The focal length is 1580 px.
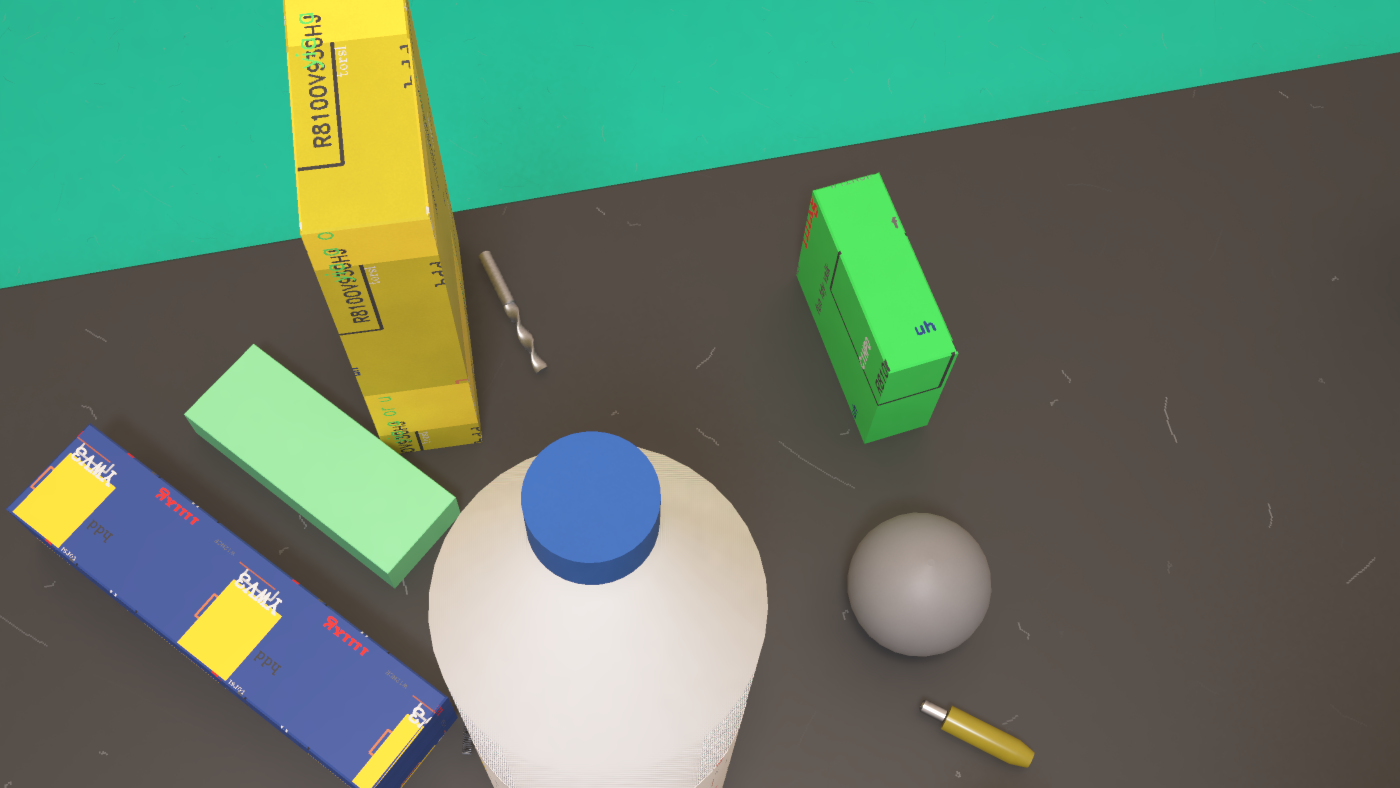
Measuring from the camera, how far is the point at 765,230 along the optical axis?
72.4cm

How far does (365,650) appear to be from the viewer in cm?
60.1

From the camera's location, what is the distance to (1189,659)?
0.650 meters

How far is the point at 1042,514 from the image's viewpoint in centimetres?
67.3

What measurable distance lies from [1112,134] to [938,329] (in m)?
0.191

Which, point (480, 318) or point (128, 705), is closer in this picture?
point (128, 705)

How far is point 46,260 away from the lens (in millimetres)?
1457

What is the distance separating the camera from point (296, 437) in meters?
0.653

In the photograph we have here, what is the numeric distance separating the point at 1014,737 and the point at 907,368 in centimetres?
15.3

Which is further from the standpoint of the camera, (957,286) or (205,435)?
(957,286)

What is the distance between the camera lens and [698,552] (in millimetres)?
379

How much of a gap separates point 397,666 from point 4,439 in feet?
0.691

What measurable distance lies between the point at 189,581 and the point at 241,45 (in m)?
1.069

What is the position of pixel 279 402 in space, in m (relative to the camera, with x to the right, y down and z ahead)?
(-0.175, 0.004, 0.659)

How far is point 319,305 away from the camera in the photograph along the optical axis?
0.701 m

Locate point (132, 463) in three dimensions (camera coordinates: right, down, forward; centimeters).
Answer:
(-22.5, 2.8, 62.8)

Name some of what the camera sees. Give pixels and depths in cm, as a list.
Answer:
- box (873,308): 62.6 cm
- plug (980,734): 62.4 cm

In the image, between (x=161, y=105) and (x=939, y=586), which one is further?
(x=161, y=105)
